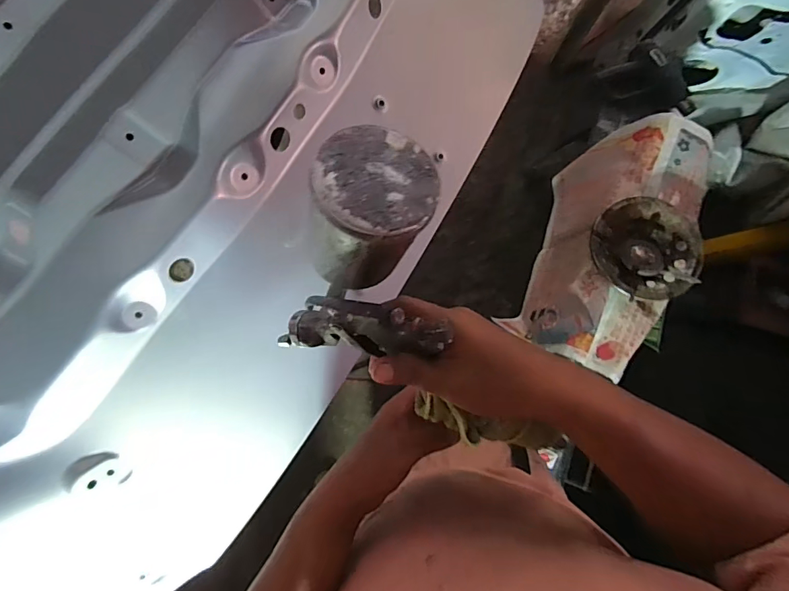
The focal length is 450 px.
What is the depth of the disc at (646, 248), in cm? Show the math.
Opposite edges: (589, 248), (703, 248)
Real size ~ 22.2 cm
Apparent size = 703 - 589 = 114 px
Distance = focal length * real size / apparent size = 450 * 22.2 / 114 = 87.6 cm
